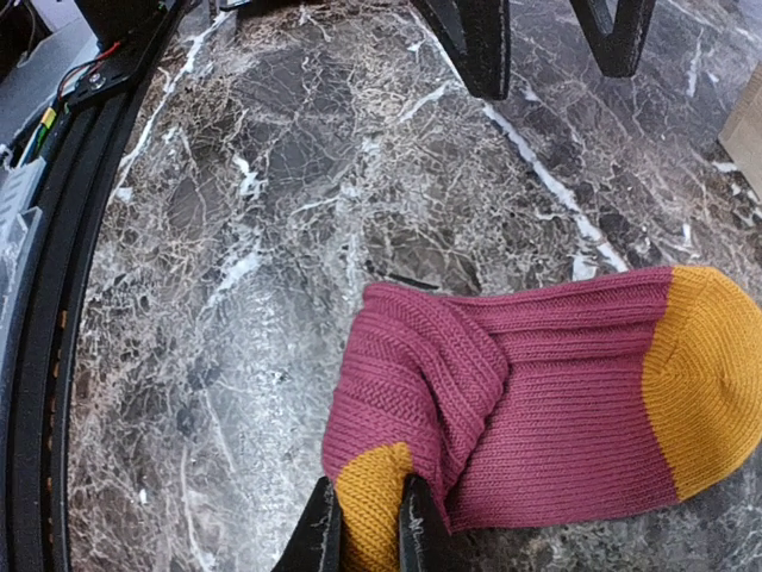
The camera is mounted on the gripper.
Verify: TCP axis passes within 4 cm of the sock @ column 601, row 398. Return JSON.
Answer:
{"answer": false}
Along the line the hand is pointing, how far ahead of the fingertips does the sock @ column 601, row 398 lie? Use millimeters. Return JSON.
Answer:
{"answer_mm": 14}
